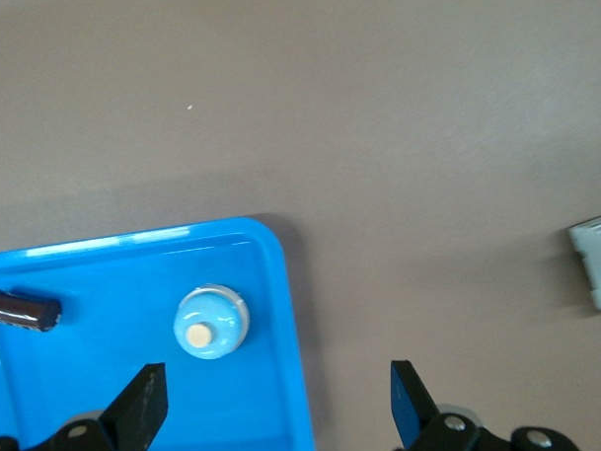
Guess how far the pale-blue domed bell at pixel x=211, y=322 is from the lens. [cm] Estimated at 32 cm.
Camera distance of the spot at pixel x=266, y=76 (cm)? Around 33 cm.
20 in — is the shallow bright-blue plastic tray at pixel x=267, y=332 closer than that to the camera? Yes
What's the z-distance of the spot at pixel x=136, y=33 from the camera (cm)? I'd estimate 34 cm.
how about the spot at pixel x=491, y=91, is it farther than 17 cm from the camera Yes
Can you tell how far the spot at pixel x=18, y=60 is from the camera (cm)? Close to 36 cm.
